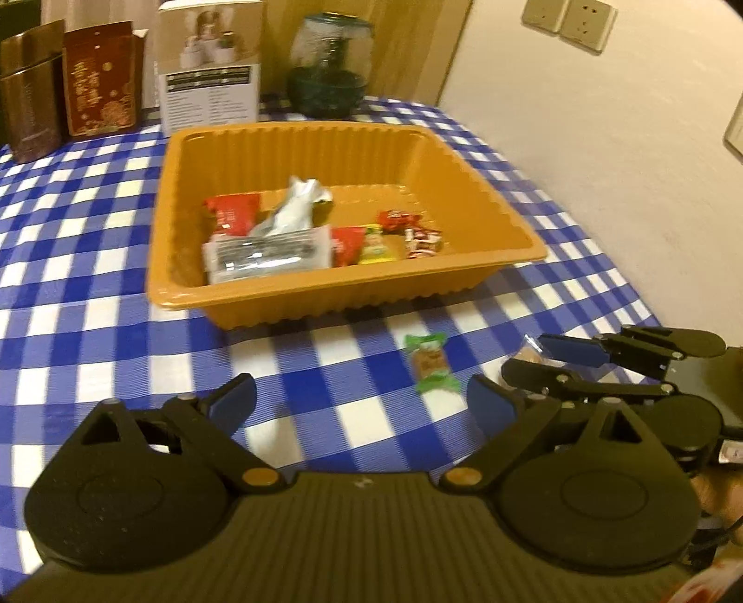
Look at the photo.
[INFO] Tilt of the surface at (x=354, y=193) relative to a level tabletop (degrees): 5
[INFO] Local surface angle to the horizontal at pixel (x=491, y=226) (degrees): 76
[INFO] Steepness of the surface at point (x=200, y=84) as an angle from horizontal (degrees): 89
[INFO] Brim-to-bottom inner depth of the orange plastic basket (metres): 0.06
